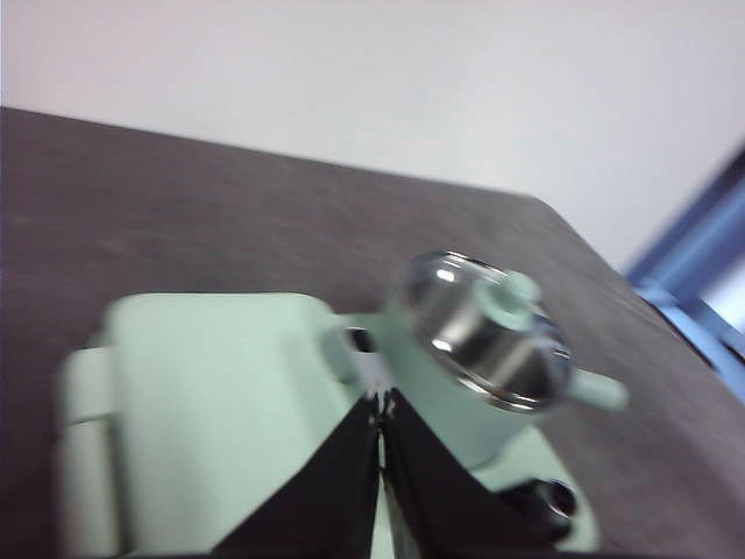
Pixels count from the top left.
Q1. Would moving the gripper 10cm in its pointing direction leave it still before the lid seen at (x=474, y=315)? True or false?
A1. true

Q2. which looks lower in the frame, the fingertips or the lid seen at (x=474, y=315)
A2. the fingertips

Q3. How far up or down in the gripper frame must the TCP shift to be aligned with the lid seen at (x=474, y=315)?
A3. down 9.6cm

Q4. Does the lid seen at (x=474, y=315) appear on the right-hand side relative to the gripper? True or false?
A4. true

